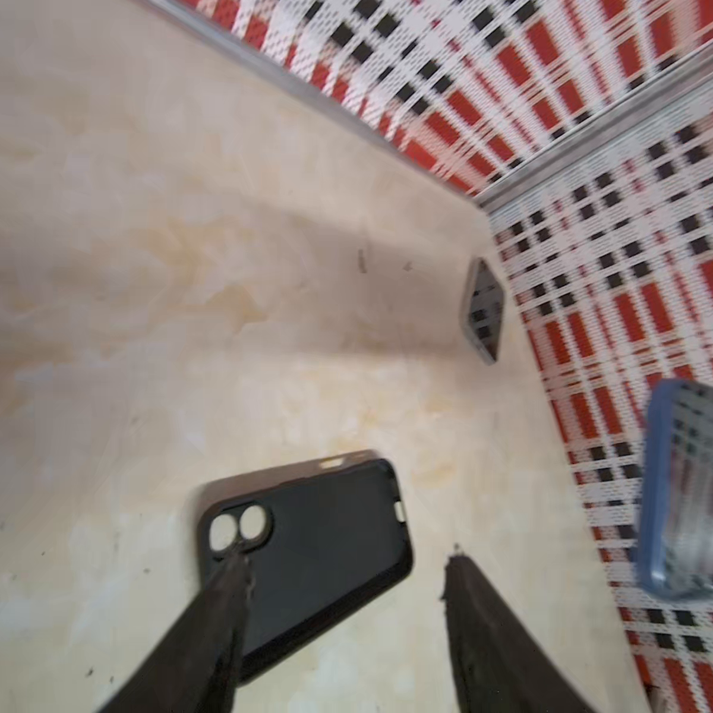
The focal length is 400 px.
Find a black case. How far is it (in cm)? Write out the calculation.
Location: (332, 553)
Endpoints: (268, 488), (342, 619)
Span in the image = sqrt((342 - 268)^2 + (619 - 488)^2) = 150 px
Physical span: about 8.3 cm
Depth = focal length * physical span / span in the image = 400 * 8.3 / 150 = 22.1 cm
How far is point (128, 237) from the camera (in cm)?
21.0
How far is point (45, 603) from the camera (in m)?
0.14
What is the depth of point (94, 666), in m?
0.15
